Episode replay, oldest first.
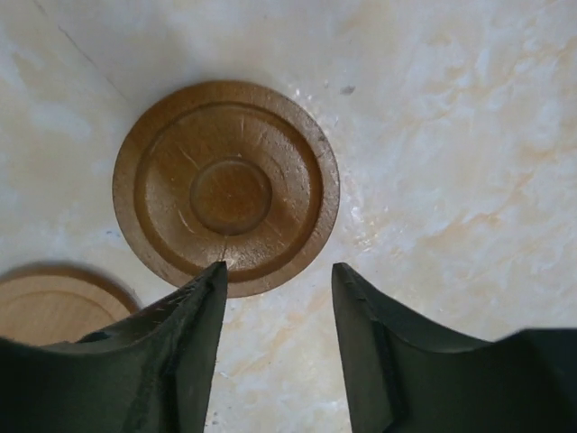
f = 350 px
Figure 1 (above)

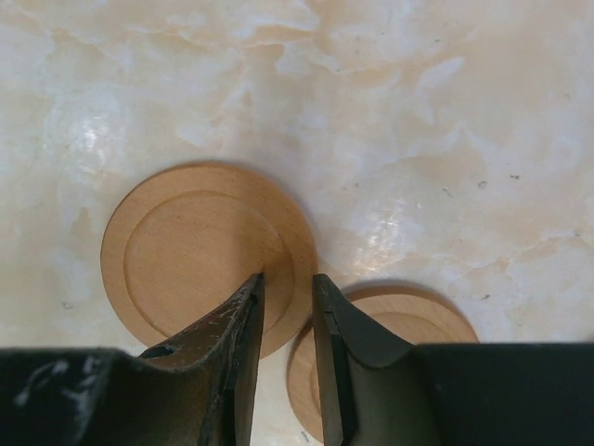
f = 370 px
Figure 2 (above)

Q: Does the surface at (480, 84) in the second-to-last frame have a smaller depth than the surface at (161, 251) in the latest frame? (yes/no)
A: No.
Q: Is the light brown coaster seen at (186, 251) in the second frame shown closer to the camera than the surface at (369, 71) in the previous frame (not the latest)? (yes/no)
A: Yes.
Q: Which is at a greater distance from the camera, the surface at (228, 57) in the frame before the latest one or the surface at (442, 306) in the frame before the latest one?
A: The surface at (442, 306) in the frame before the latest one.
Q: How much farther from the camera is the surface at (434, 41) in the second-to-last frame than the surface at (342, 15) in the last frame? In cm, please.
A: 4.4 cm.
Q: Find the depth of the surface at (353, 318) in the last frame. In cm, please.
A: 9.2 cm.
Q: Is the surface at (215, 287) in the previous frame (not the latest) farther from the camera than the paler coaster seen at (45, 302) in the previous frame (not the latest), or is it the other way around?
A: The paler coaster seen at (45, 302) in the previous frame (not the latest).
